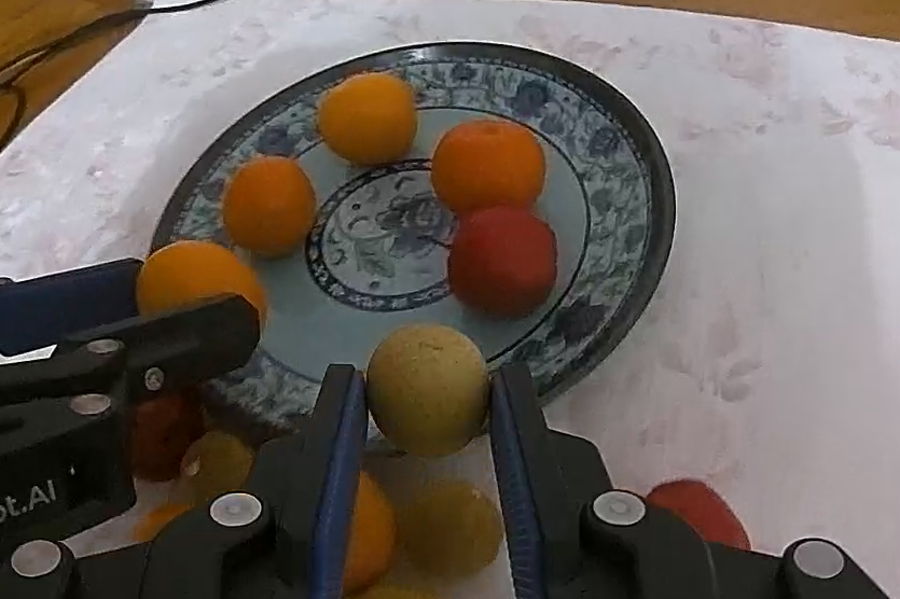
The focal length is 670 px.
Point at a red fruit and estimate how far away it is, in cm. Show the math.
Pixel: (502, 261)
Endpoints: (496, 316), (510, 206)
Span in the image = √((510 - 496)² + (316 - 206)²) = 111 px
Real span ≈ 3.0 cm
Distance from the camera = focal length × real span / span in the image = 670 × 3.0 / 111 = 18.1 cm
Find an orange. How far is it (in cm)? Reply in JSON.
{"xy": [197, 282], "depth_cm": 16.5}
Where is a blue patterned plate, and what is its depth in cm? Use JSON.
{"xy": [624, 180], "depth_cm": 20.8}
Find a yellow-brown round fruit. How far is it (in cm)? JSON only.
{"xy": [427, 390], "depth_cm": 11.2}
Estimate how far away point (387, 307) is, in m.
0.201
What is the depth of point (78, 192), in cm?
28.9
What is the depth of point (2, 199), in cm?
30.1
